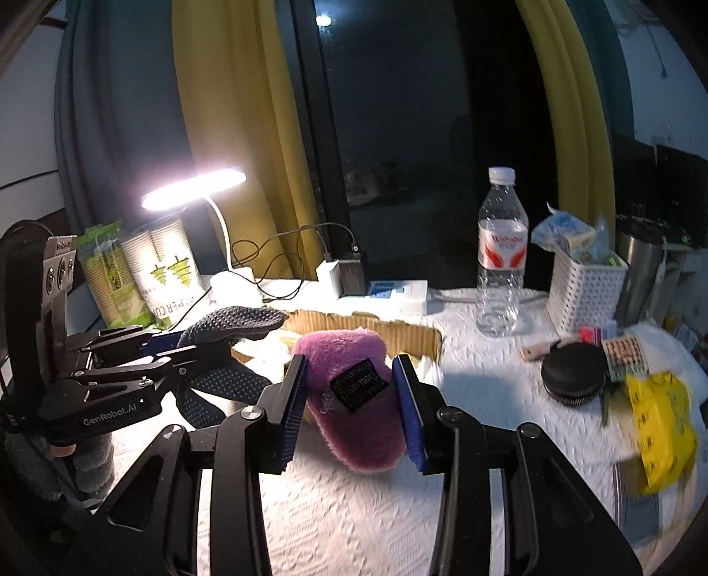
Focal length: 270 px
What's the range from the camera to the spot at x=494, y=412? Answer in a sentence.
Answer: The picture puts the spot at x=494, y=412 at a depth of 9.5 in.
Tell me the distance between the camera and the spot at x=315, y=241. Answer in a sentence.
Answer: The z-distance from the camera to the spot at x=315, y=241 is 27.0 in.
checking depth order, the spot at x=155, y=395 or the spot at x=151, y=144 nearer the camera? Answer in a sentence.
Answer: Between the spot at x=155, y=395 and the spot at x=151, y=144, the one more in the foreground is the spot at x=155, y=395.
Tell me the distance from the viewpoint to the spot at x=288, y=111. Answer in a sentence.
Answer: From where the picture was taken, the spot at x=288, y=111 is about 19.7 in away.
